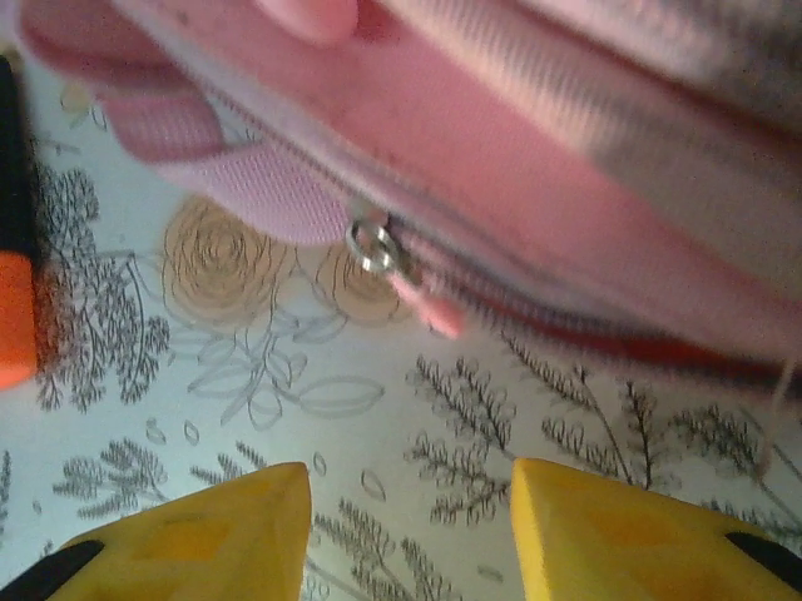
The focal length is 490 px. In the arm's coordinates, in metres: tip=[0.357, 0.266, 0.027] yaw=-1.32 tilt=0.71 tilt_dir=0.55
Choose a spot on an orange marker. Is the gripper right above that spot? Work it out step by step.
Orange marker: pixel (18, 234)
Spot straight below the gripper: (422, 479)
Error right in the picture ≈ -0.112 m
Error up in the picture ≈ 0.064 m
Picture right, in the arm's axes = (cos(yaw), sin(yaw)) = (cos(-1.32), sin(-1.32)) = (0.248, -0.969)
Picture up, in the arm's axes = (-sin(yaw), cos(yaw)) = (0.969, 0.248)
Move = error right * picture right + error up * picture up = -0.112 * (0.248, -0.969) + 0.064 * (0.969, 0.248) = (0.034, 0.124) m
New position = tip + move = (0.357, 0.266) + (0.034, 0.124) = (0.391, 0.390) m
Length of the move = sqrt(0.034^2 + 0.124^2) = 0.129 m
Lined up (within 0.02 m)? 0.129 >= 0.02, so no
